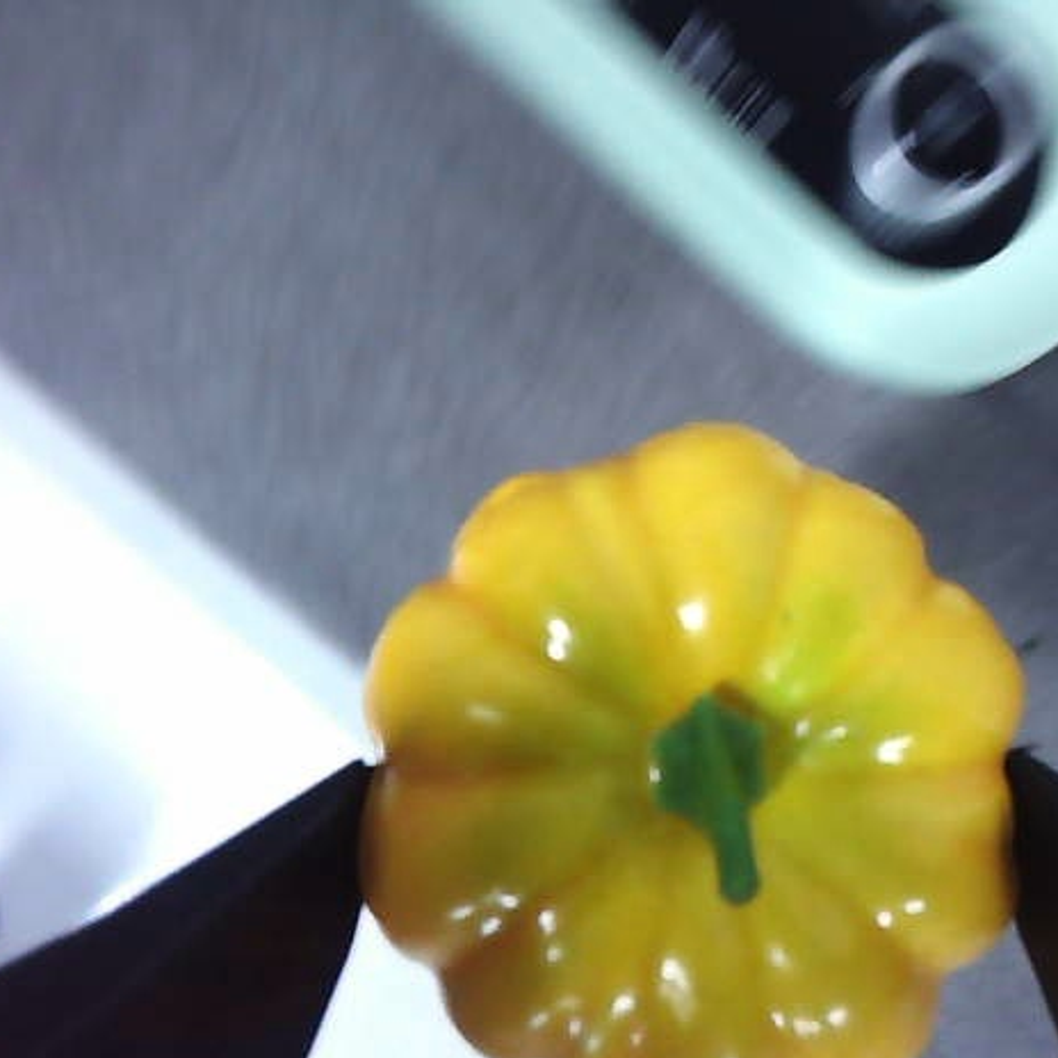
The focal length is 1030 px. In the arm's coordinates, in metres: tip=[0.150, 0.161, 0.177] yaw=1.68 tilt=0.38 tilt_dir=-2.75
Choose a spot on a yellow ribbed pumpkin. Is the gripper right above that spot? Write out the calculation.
Yellow ribbed pumpkin: at (696, 764)
Spot straight below the gripper: (692, 790)
Gap right in the picture ≈ 0.003 m
Gap up in the picture ≈ 0.009 m
Picture right, in the arm's axes = (cos(yaw), sin(yaw)) = (cos(1.68), sin(1.68)) = (-0.109, 0.994)
Picture up, in the arm's axes = (-sin(yaw), cos(yaw)) = (-0.994, -0.109)
Move = gap right × picture right + gap up × picture up = 0.003 × (-0.109, 0.994) + 0.009 × (-0.994, -0.109) = (-0.009, 0.002) m
Target = tip + move = (0.150, 0.161) + (-0.009, 0.002) = (0.141, 0.163) m
Distance to move = √((-0.009)² + 0.002²) = 0.009 m
Lined up (within 0.02 m)? 0.009 < 0.02, so yes
